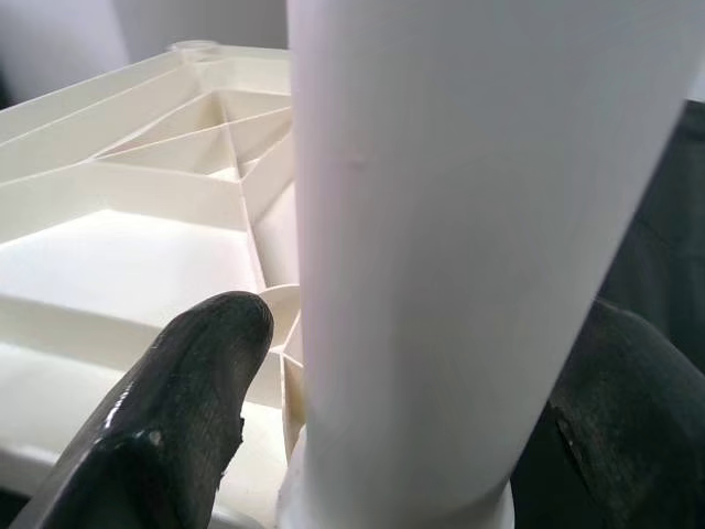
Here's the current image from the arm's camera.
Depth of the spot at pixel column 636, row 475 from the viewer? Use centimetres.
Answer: 6.3 centimetres
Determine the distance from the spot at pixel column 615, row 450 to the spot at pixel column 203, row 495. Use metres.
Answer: 0.060 metres
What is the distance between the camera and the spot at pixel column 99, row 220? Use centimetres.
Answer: 25.6 centimetres
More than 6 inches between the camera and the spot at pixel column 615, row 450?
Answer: No
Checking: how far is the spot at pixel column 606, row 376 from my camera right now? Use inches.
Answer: 2.7 inches
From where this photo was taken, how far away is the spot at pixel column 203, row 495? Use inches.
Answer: 2.4 inches
